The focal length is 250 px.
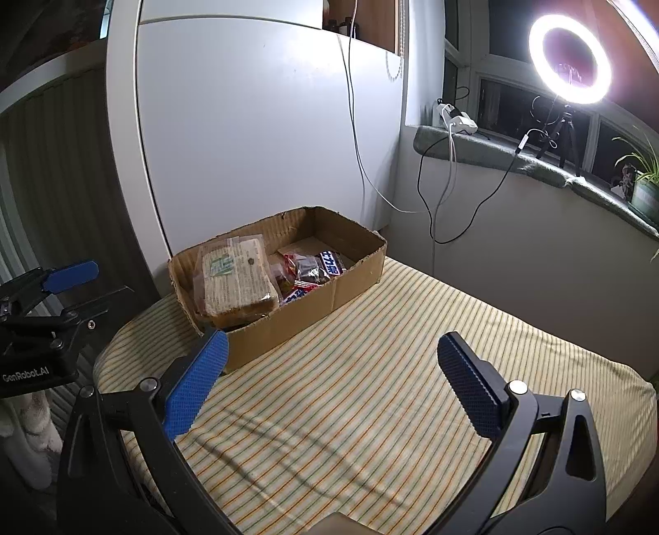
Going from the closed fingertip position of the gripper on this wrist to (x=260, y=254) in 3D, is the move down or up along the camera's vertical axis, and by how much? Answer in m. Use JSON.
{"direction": "up", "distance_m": 0.043}

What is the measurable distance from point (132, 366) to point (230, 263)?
0.186 metres

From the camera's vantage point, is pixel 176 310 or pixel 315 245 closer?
pixel 176 310

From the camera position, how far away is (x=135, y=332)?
0.253 m

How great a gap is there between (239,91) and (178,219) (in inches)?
7.90

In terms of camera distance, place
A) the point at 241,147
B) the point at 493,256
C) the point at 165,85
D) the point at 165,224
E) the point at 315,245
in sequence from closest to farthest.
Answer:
1. the point at 165,85
2. the point at 165,224
3. the point at 241,147
4. the point at 315,245
5. the point at 493,256

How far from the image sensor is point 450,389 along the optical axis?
0.718 feet

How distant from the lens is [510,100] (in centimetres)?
87.3

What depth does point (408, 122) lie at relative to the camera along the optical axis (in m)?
0.622

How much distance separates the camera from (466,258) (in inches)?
25.18

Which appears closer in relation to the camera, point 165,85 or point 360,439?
point 360,439

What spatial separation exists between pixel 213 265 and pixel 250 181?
0.159m

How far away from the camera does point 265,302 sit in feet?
0.827

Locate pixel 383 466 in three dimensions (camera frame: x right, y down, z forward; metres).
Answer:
(0.044, 0.175, 0.158)

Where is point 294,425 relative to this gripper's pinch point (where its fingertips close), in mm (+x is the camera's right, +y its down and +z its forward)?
(-34, 112, 62)

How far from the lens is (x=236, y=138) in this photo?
0.318 m

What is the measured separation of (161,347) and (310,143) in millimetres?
403

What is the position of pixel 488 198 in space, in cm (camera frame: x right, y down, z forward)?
(39.1, -15.1, 53.1)

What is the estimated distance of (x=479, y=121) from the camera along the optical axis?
1027 mm

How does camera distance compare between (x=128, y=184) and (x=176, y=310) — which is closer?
(x=128, y=184)

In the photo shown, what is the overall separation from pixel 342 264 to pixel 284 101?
275 mm

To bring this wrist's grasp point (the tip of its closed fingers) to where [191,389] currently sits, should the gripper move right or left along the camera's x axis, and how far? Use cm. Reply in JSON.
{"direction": "left", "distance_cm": 4.9}

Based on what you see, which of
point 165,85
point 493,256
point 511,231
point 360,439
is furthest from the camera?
point 493,256

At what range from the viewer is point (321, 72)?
0.364 m

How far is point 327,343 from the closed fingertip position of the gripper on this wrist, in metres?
0.155

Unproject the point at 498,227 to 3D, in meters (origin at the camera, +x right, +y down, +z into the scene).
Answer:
(0.424, -0.082, 0.542)

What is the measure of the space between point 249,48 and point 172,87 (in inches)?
4.98
